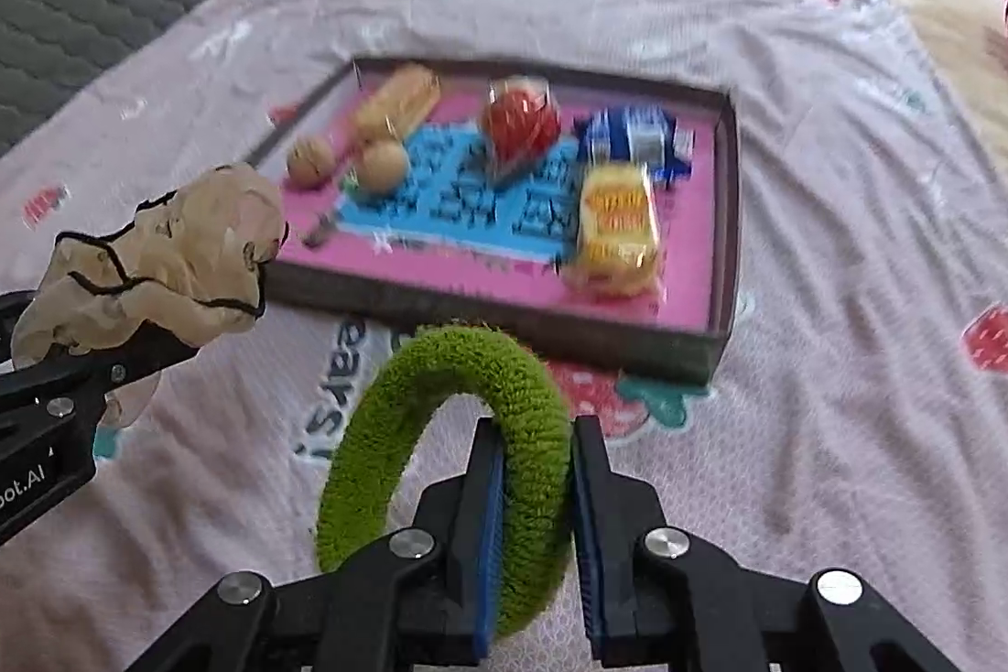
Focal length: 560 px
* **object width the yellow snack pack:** 41mm
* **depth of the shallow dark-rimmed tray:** 245mm
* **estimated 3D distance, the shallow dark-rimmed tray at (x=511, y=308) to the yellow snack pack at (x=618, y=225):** 73mm
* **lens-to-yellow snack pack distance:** 278mm
